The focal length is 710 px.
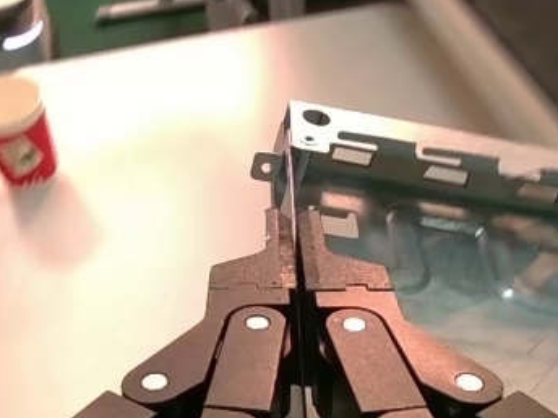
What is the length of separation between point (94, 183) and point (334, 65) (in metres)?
0.310

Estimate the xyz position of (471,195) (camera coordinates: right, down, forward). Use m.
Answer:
(0.055, -0.004, 0.205)

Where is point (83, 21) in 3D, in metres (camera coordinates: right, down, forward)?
(-0.699, -0.667, 2.504)

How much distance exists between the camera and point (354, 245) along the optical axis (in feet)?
0.643

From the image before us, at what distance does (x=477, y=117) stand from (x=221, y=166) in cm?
27.4

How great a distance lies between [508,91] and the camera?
47.8cm

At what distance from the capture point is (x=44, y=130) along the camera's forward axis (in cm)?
71.6

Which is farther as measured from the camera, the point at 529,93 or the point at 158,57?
the point at 158,57

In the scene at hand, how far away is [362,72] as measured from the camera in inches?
32.32

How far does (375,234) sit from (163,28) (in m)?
2.320

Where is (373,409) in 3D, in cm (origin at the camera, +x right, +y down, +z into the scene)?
(1.2, 2.7, 9.4)

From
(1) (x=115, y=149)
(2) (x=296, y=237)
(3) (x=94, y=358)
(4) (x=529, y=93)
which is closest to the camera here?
(2) (x=296, y=237)

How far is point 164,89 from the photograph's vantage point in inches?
32.84

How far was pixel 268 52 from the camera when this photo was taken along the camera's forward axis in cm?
86.3

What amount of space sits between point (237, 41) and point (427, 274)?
0.730 metres

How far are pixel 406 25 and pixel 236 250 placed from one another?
0.387m

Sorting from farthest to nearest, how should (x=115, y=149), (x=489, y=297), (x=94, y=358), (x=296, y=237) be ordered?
(x=115, y=149)
(x=94, y=358)
(x=489, y=297)
(x=296, y=237)

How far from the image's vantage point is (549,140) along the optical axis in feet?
1.476

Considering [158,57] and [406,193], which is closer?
[406,193]

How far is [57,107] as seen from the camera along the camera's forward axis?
83.1cm

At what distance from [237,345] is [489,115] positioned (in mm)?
695

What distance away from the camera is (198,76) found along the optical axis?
84.4 cm

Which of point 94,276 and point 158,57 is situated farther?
point 158,57
